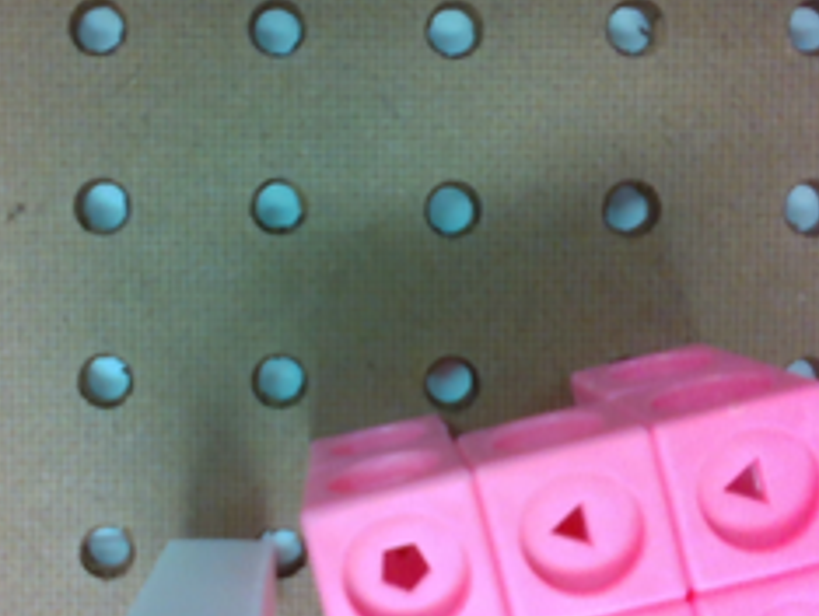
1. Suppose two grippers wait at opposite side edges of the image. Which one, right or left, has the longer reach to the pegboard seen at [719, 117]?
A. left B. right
A
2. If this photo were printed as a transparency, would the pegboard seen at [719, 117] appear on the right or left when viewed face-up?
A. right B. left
A
